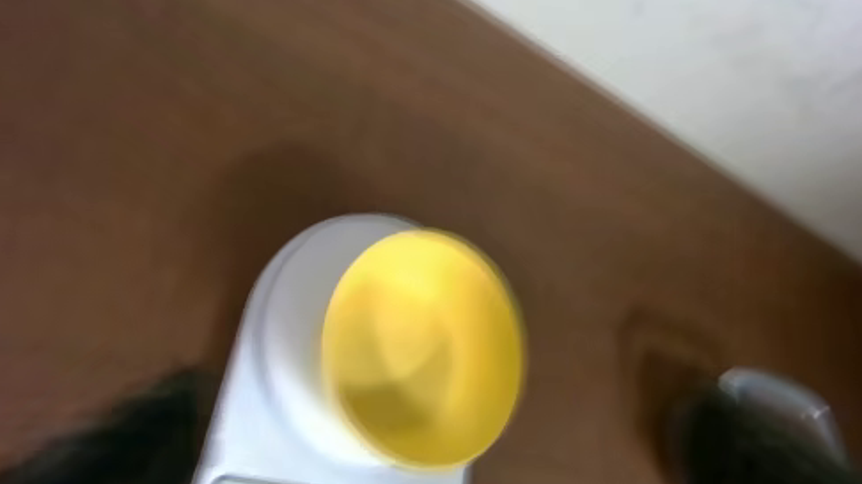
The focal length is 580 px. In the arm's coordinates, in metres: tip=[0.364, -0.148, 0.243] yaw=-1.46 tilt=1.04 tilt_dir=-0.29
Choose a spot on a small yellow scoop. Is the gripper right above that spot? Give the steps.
Small yellow scoop: at (423, 335)
Spot straight below the gripper: (162, 458)
Error right in the picture ≈ 0.122 m
Error up in the picture ≈ 0.071 m
Picture right, in the arm's axes = (cos(yaw), sin(yaw)) = (cos(-1.46), sin(-1.46)) = (0.111, -0.994)
Picture up, in the arm's axes = (-sin(yaw), cos(yaw)) = (0.994, 0.111)
Move = error right × picture right + error up × picture up = 0.122 × (0.111, -0.994) + 0.071 × (0.994, 0.111) = (0.084, -0.113) m
New position = tip + move = (0.364, -0.148) + (0.084, -0.113) = (0.448, -0.261) m
Length of the move = √(0.084² + (-0.113)²) = 0.141 m
Lined up (within 0.02 m)? 0.141 ≥ 0.02, so no
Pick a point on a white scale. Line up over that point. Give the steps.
White scale: at (281, 474)
Spot straight below the gripper: (162, 458)
Error right in the picture ≈ 0.054 m
Error up in the picture ≈ -0.006 m
Picture right, in the arm's axes = (cos(yaw), sin(yaw)) = (cos(-1.46), sin(-1.46)) = (0.111, -0.994)
Picture up, in the arm's axes = (-sin(yaw), cos(yaw)) = (0.994, 0.111)
Move = error right × picture right + error up × picture up = 0.054 × (0.111, -0.994) + (-0.006) × (0.994, 0.111) = (0.000, -0.054) m
New position = tip + move = (0.364, -0.148) + (0.000, -0.054) = (0.364, -0.202) m
Length of the move = √(0.000² + (-0.054)²) = 0.054 m
Lined up to begin with (within 0.02 m)? 0.054 ≥ 0.02, so no
